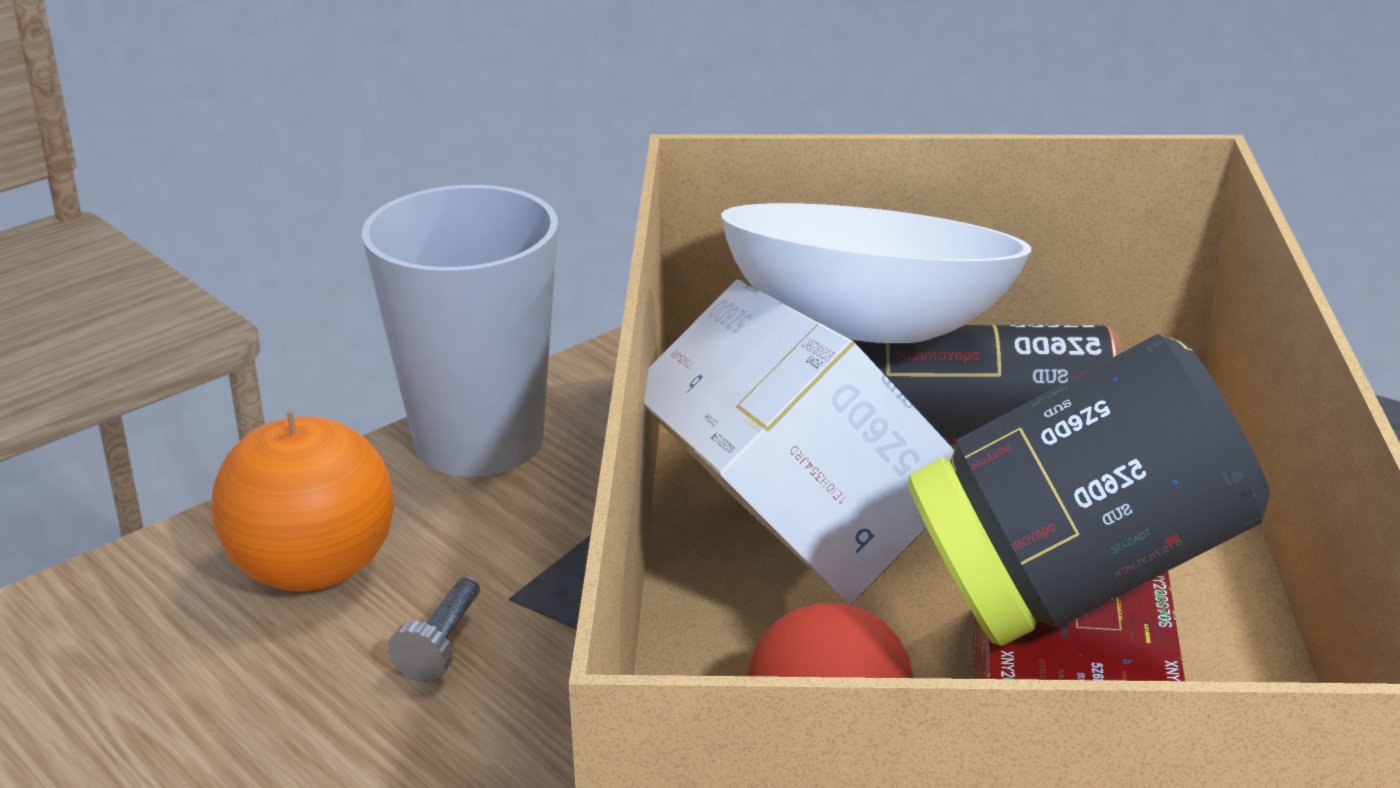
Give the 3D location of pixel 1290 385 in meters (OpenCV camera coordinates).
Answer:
(0.229, -0.003, 0.750)

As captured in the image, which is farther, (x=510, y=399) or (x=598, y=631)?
(x=510, y=399)

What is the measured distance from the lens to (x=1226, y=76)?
146.33 inches

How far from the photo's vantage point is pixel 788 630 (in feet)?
2.120

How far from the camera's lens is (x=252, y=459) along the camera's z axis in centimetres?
74.4

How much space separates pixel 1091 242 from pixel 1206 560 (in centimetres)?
16.9

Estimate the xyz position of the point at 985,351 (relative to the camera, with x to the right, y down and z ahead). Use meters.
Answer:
(0.121, -0.018, 0.821)

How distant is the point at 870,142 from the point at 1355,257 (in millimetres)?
2407

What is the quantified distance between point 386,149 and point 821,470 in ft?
9.545

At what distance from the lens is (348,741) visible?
695 millimetres

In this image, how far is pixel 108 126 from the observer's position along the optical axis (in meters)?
3.591

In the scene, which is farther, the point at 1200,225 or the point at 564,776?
the point at 1200,225

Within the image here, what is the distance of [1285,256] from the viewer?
2.488ft

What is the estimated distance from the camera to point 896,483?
68.2cm

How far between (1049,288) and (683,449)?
7.30 inches

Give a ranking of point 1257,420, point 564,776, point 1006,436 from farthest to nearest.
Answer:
point 1257,420
point 564,776
point 1006,436

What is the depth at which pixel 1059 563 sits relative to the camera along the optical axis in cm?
57.4
